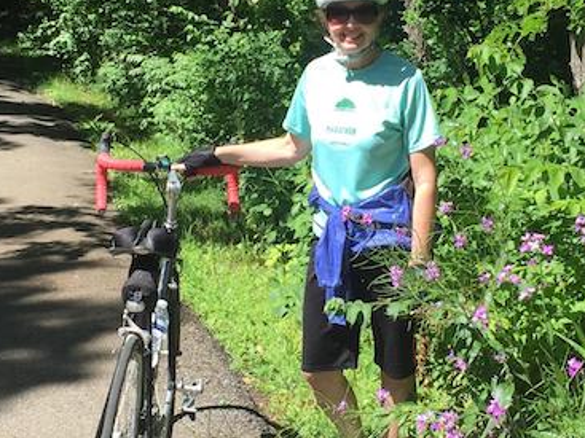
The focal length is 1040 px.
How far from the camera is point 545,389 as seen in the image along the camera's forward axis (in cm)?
317

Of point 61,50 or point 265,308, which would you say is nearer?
point 265,308

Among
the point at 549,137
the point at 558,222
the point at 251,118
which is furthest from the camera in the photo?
the point at 251,118

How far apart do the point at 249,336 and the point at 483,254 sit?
236 cm

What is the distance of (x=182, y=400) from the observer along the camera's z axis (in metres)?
4.37

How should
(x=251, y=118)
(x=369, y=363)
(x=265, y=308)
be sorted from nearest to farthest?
(x=369, y=363) → (x=265, y=308) → (x=251, y=118)

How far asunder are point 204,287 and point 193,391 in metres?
2.29

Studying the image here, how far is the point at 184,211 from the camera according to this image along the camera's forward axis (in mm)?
7903

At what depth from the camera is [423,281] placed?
3200mm

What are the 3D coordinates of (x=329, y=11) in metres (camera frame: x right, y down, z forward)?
(0.12, -0.67, 3.35)

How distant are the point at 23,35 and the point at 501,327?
57.6ft

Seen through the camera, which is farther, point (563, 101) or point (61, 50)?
point (61, 50)

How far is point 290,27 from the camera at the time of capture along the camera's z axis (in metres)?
8.88

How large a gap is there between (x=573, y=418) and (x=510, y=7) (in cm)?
276

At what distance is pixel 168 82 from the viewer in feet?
33.2

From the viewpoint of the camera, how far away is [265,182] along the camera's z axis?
684 cm

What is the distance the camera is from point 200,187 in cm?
875

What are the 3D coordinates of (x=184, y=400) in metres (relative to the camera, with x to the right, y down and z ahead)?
(-0.45, 0.75, 4.30)

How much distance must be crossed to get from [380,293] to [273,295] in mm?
1787

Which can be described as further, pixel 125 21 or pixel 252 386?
pixel 125 21

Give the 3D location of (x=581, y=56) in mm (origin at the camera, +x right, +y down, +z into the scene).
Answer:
(1574, -888, 5666)

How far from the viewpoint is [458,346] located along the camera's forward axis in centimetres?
358

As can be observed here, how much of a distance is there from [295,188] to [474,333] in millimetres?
3012
